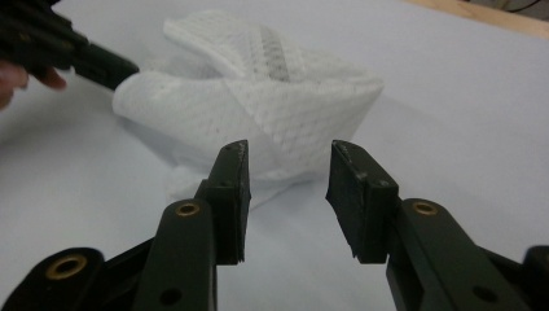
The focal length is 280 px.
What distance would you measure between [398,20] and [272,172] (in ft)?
0.678

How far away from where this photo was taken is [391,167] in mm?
194

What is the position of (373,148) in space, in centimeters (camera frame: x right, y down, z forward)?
(7.2, -0.5, 20.4)

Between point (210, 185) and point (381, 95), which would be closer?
point (210, 185)

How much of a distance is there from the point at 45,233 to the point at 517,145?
34.5 centimetres

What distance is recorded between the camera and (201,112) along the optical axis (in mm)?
178

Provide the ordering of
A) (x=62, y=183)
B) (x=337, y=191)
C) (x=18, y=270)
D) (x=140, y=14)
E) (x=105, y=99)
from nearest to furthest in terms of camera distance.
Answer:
(x=337, y=191)
(x=18, y=270)
(x=62, y=183)
(x=105, y=99)
(x=140, y=14)

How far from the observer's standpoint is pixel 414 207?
0.229 ft

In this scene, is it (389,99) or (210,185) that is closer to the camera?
(210,185)

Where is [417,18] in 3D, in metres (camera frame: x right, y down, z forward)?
(0.137, -0.130, 0.266)

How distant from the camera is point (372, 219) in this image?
0.243ft

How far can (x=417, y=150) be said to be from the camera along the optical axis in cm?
19.7

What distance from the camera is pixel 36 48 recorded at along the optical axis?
191 mm

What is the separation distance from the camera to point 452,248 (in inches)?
2.24

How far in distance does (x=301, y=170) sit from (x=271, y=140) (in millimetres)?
28

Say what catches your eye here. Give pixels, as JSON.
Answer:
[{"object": "cloth", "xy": [259, 105]}]

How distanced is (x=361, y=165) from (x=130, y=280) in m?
0.066

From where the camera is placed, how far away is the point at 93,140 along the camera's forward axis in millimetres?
256
